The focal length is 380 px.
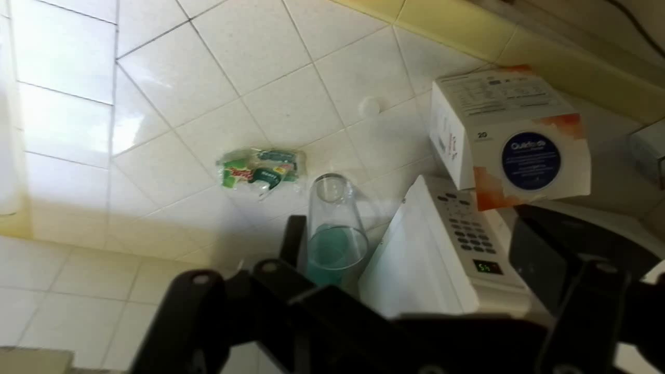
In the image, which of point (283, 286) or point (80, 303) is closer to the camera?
point (283, 286)

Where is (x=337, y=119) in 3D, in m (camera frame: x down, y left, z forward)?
(-0.101, -0.003, 0.555)

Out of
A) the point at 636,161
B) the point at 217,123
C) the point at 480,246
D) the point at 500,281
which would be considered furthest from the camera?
the point at 636,161

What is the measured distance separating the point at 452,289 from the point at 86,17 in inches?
20.99

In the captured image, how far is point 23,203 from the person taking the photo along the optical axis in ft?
1.96

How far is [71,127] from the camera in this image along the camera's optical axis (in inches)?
20.58

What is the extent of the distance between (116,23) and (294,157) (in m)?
0.28

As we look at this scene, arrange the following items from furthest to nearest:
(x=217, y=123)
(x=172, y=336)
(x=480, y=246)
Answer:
(x=217, y=123) → (x=480, y=246) → (x=172, y=336)

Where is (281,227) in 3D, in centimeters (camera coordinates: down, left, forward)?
(7.0, 9.7, 68.0)

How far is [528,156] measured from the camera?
0.42 metres

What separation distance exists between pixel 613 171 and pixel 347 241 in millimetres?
481

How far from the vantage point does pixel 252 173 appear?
1.881 ft

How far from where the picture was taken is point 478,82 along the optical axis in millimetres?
497

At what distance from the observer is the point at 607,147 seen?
2.062ft

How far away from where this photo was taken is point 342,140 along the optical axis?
1.896 ft

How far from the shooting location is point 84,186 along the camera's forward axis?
585mm

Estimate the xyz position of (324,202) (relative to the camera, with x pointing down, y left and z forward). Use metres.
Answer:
(0.023, 0.017, 0.608)

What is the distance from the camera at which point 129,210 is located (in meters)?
0.62

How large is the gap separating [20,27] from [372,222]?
55.9 cm

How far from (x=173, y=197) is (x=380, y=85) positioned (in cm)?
36.8

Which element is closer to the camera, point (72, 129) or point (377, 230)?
point (72, 129)

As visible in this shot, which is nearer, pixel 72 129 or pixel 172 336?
pixel 172 336

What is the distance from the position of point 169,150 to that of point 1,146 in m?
0.22
